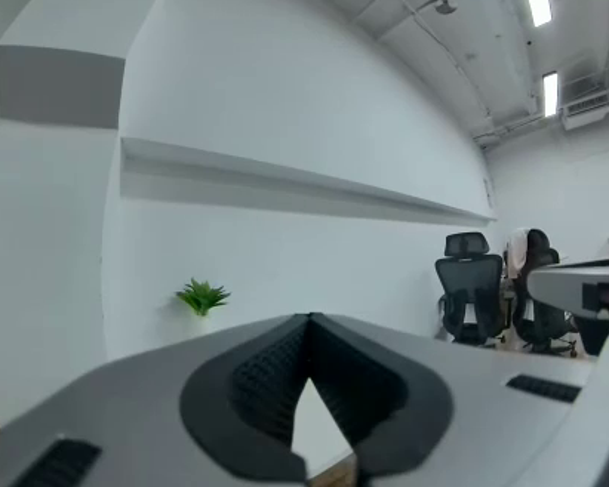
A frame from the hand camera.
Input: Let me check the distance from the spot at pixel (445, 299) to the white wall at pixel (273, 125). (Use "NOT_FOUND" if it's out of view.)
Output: About 2.010 m.
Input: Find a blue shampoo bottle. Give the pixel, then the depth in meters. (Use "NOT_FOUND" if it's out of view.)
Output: NOT_FOUND
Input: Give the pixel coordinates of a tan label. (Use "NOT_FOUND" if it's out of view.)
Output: NOT_FOUND
